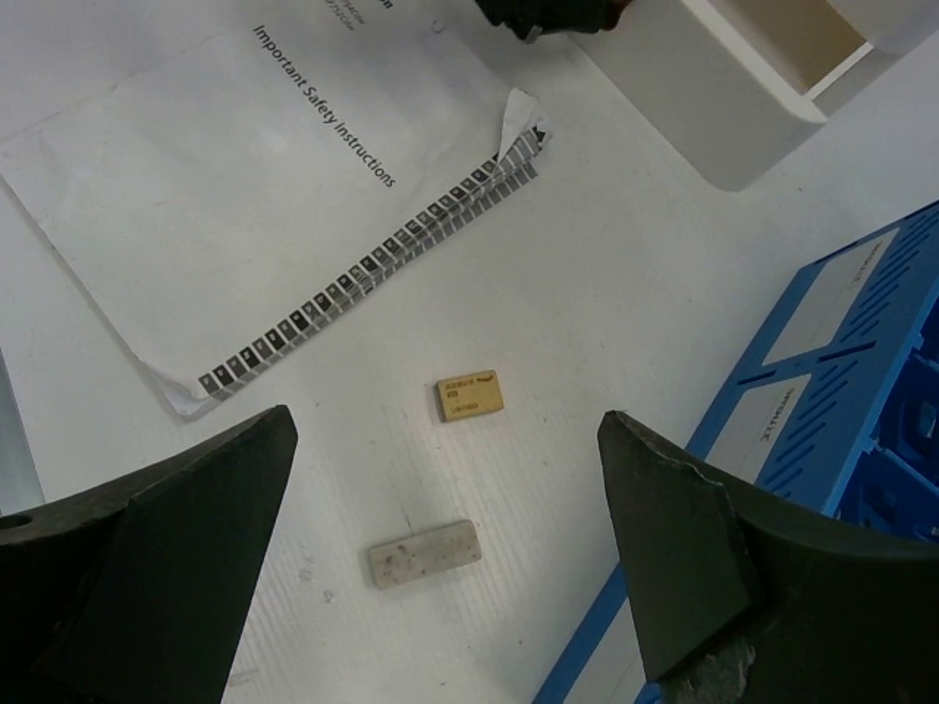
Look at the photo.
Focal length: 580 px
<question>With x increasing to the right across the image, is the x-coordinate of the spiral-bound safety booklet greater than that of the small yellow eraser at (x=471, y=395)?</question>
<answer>no</answer>
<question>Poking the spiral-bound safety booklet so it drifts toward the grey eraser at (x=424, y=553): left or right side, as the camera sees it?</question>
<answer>left</answer>
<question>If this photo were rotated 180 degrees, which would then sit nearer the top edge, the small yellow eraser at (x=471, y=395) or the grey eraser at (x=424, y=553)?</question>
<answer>the grey eraser</answer>
